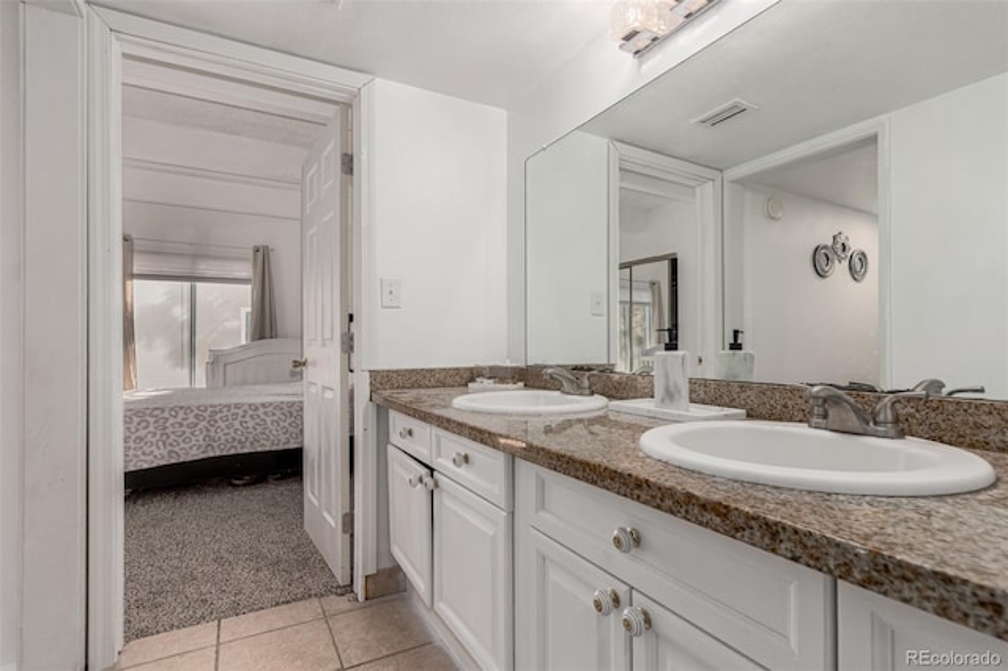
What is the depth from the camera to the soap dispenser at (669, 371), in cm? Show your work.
Edge pixels: (674, 340), (674, 410)
True span across the view ≈ 18.0 cm
Apparent span = 410 − 340 = 70 px
Focal length ≈ 500 px
Depth = focal length × true span ÷ apparent span = 500 × 18.0 ÷ 70 = 128.6 cm
